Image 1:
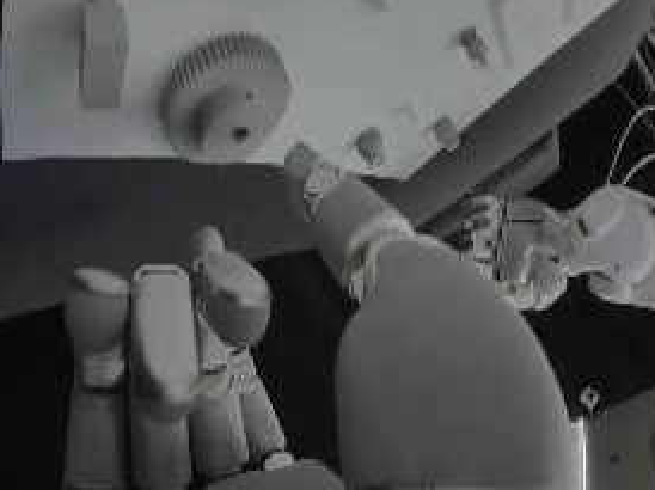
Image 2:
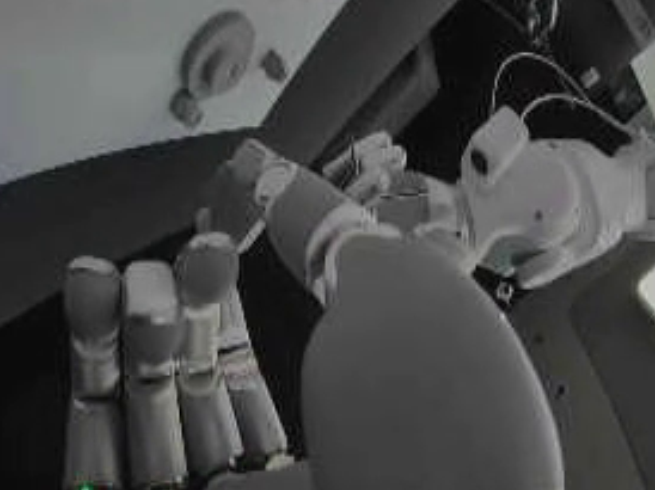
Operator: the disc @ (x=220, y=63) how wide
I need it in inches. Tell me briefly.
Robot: The breadth of the disc @ (x=220, y=63) is about 2.3 in.
